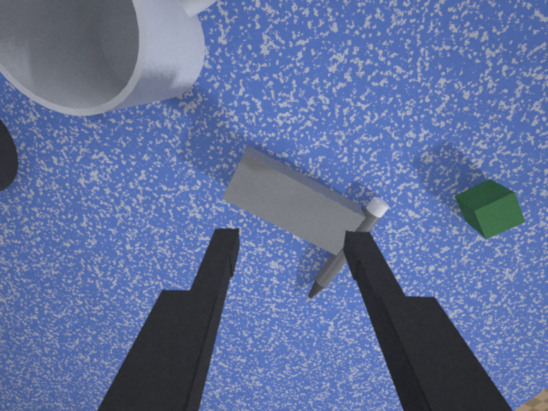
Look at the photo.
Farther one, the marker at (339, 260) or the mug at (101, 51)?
the marker
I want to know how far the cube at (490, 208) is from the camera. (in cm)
20.3 centimetres
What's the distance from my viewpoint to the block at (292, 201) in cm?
21.3 centimetres
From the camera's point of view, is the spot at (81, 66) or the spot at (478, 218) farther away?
the spot at (478, 218)
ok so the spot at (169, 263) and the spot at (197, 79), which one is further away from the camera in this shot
the spot at (169, 263)
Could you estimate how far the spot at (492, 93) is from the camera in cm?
19.7 centimetres
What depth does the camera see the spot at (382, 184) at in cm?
22.8 centimetres
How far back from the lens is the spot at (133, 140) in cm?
22.4 centimetres
